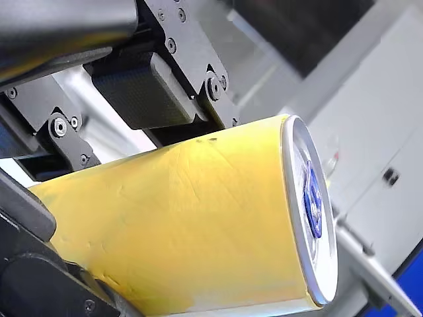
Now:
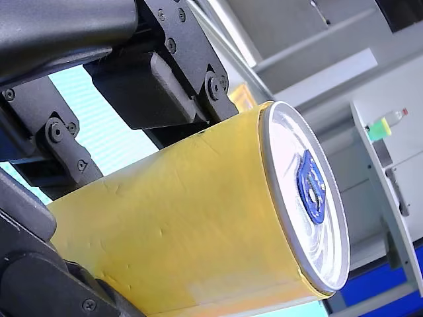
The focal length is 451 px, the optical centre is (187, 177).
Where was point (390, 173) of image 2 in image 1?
[341, 222]
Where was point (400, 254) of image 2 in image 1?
[381, 292]
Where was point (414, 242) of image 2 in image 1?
[393, 275]
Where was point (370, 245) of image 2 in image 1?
[349, 297]
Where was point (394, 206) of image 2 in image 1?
[356, 253]
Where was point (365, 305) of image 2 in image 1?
out of view
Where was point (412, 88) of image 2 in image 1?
[338, 131]
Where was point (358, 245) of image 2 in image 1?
[337, 302]
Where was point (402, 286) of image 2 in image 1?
out of view
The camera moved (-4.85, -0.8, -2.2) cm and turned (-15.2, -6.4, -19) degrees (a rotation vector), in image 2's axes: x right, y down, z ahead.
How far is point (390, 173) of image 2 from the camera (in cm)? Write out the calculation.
In image 1: (341, 222)
Lens distortion: too large to triangulate
Depth by eye ≈ 153.2 cm
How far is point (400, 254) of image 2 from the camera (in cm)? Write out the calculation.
In image 1: (381, 292)
Lens distortion: too large to triangulate
Depth by eye ≈ 148.8 cm
